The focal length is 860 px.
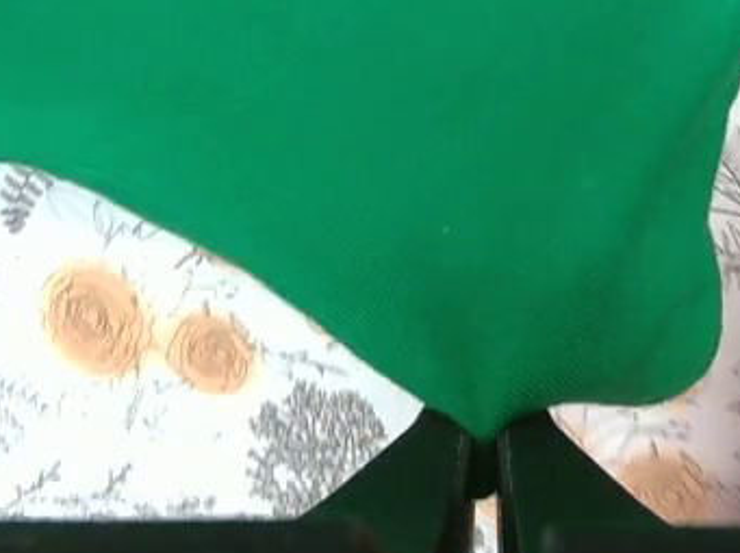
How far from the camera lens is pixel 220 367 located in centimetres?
28.2

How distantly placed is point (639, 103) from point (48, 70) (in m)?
0.159

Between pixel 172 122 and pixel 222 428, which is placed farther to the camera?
pixel 222 428

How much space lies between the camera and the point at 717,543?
0.105ft

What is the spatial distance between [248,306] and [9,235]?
0.274 feet

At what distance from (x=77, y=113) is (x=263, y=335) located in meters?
0.083

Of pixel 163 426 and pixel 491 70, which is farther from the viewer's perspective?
pixel 163 426

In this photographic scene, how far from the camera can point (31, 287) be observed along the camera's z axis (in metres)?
0.295

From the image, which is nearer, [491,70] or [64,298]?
[491,70]

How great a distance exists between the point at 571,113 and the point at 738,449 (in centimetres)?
11.1

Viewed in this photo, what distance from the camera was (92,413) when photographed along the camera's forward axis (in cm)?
30.2

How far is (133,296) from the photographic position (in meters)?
0.284

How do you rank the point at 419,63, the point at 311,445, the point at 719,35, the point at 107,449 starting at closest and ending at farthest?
the point at 719,35
the point at 419,63
the point at 311,445
the point at 107,449

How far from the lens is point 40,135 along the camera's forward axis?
0.816 ft

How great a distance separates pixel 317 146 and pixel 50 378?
0.137 m

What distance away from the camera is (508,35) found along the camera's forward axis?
211 mm

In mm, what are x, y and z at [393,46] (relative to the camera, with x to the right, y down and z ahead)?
(6, -59, 220)

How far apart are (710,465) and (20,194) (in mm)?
229

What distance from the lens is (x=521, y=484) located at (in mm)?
88

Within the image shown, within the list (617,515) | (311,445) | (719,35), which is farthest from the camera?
(311,445)

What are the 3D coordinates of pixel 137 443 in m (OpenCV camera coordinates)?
(-0.077, 0.056, 0.300)

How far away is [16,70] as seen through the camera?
0.814ft

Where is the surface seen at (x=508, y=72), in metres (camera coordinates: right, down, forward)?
(0.035, -0.052, 0.212)
